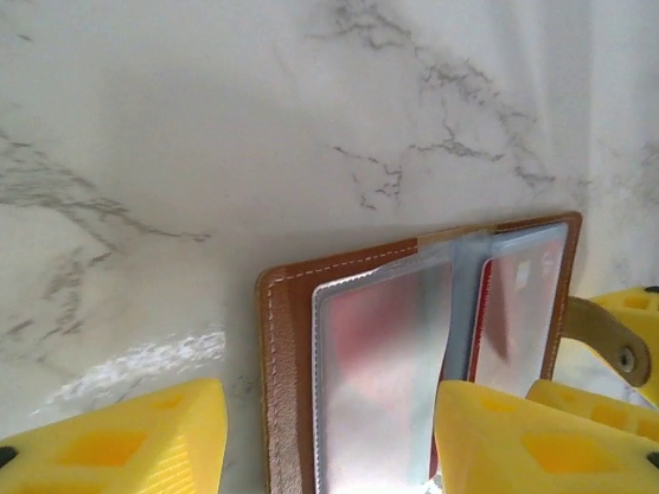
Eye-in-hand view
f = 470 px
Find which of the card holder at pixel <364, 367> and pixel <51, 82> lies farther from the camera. The card holder at pixel <364, 367> is the more distant one.
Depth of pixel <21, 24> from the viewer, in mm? About 81 mm from the camera.
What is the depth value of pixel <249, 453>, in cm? Roughly 13.2 cm from the viewpoint.
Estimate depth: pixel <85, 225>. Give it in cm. Close to 9.4 cm.
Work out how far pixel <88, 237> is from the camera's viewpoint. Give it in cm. The camera is 9.5 cm from pixel <88, 237>.
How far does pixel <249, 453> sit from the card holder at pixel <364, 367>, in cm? My estimate is 4.2 cm.
